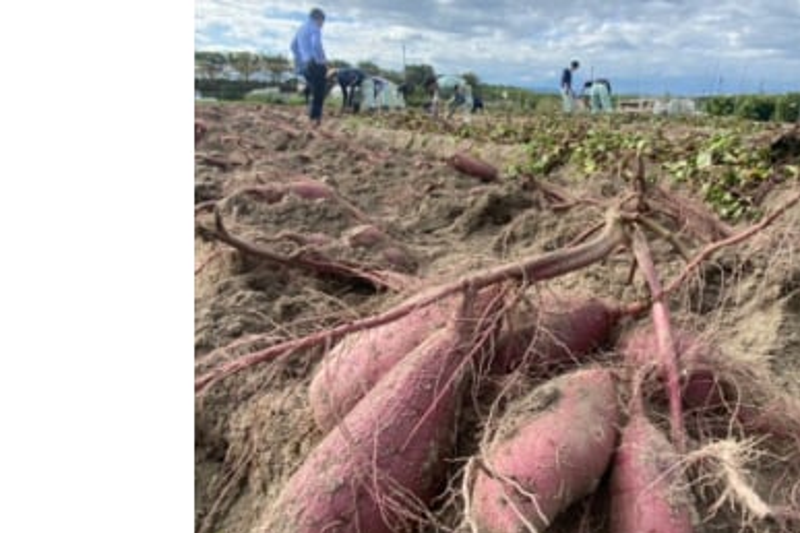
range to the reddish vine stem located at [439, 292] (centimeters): 57
